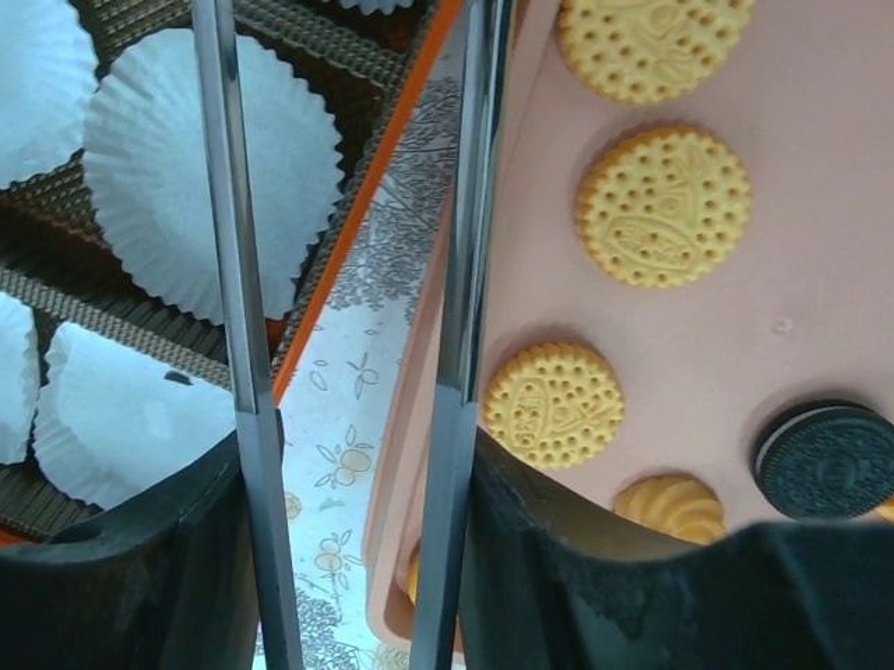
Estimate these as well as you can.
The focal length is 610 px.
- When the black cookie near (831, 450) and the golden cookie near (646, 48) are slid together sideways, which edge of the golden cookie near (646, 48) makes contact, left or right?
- right
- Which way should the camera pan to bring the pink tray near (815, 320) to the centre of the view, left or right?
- right
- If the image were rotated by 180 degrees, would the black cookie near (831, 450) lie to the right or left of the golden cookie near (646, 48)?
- left
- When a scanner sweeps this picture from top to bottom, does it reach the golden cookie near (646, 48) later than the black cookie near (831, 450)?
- no
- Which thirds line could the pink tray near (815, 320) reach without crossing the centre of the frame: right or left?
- right
